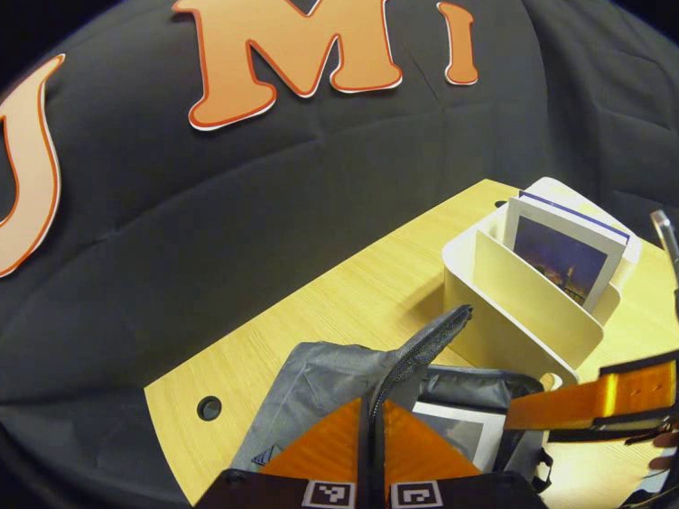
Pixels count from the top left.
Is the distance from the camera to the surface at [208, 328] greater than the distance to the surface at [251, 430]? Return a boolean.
true
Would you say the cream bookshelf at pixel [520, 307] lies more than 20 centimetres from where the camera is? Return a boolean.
true
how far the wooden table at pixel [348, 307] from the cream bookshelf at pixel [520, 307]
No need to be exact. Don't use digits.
thirty-two centimetres
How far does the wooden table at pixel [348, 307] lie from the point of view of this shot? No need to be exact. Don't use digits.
fifty-five centimetres
